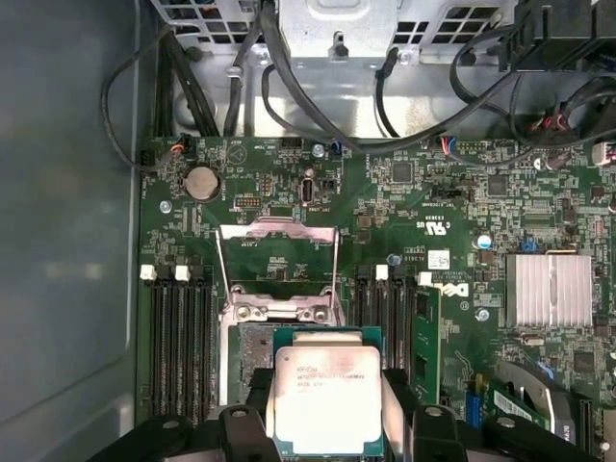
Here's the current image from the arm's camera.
Say the depth of the finned heatsink at column 549, row 289. A rough figure will do. Use a full sentence.
Answer:
From the look of it, the finned heatsink at column 549, row 289 is 9 inches from the camera.
I'd like the distance from the camera to pixel column 178, row 237. A rough figure will do. Tell me briefly.
Answer:
The depth of pixel column 178, row 237 is 9 inches.
Tell me the distance from the viewpoint to the cpu cover at column 278, row 228. A rough figure will do. Use a full sentence.
Answer:
From the viewpoint of this photo, the cpu cover at column 278, row 228 is 9 inches away.
Does pixel column 350, row 70 fall at a range of less than 20 inches from the camera?
Answer:
yes
Can you see whether pixel column 89, row 298 or pixel column 578, row 365 is farther from the camera? Use a full sentence.
Answer:
As for pixel column 89, row 298 and pixel column 578, row 365, the farther away is pixel column 578, row 365.
What distance separates pixel column 493, row 105 from the camera? A rough figure will do. Tell me briefly.
Answer:
Pixel column 493, row 105 sits 9 inches from the camera.
What's the z-distance of pixel column 598, row 102 from the camera? A rough figure will do. Use a full sentence.
Answer:
The photo places pixel column 598, row 102 at a depth of 9 inches.
